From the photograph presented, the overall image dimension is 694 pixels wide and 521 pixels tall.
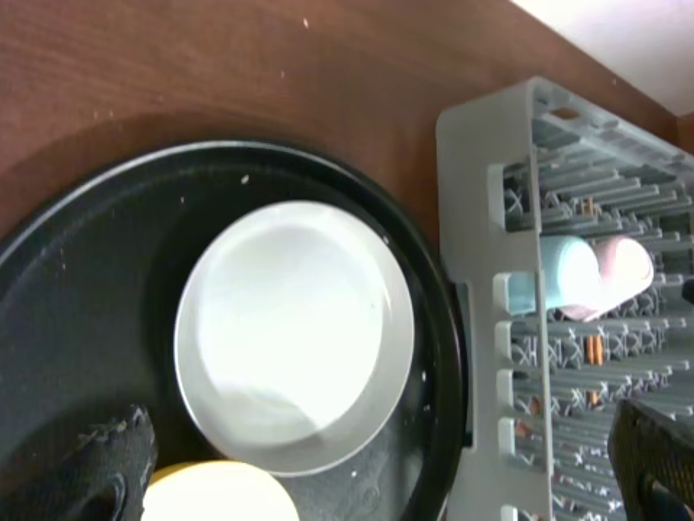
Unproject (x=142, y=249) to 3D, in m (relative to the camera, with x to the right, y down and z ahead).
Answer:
(-0.124, -0.007, 0.297)

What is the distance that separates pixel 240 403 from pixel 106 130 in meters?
0.191

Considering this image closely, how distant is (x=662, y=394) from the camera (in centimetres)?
64.6

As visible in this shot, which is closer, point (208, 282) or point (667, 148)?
point (208, 282)

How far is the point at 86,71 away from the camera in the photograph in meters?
0.293

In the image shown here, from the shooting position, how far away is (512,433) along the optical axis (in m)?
0.382

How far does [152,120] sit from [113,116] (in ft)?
0.073

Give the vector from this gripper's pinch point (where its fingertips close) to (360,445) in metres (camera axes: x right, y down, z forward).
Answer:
(0.004, 0.104, 0.257)

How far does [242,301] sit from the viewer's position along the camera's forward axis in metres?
0.328

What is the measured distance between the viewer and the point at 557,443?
498 mm

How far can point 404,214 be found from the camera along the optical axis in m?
0.394

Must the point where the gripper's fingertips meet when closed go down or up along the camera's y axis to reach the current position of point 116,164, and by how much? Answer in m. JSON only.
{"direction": "up", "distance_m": 0.089}

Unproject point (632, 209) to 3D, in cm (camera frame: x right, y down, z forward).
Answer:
(40.2, -7.2, 62.6)

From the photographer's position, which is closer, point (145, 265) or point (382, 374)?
point (145, 265)

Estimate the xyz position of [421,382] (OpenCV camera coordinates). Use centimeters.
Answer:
(6.7, 10.8, 41.1)

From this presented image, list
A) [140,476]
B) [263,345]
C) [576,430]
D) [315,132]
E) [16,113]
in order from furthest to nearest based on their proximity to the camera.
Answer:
[576,430], [315,132], [263,345], [16,113], [140,476]

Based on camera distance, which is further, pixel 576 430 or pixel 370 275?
pixel 576 430

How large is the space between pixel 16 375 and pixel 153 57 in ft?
0.677

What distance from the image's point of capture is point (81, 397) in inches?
10.73

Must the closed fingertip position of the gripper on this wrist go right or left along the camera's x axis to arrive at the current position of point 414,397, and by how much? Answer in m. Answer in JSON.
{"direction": "right", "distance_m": 0.052}

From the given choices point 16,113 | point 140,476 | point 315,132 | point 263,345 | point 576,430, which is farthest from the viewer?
point 576,430

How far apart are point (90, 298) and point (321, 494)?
0.209 m

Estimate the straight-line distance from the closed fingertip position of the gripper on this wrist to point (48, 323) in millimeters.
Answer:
241

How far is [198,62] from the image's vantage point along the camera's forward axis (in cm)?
33.2

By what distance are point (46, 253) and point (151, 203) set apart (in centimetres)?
6.2

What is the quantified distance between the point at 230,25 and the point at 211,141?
0.100 meters

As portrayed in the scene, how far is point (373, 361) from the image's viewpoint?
0.384 m
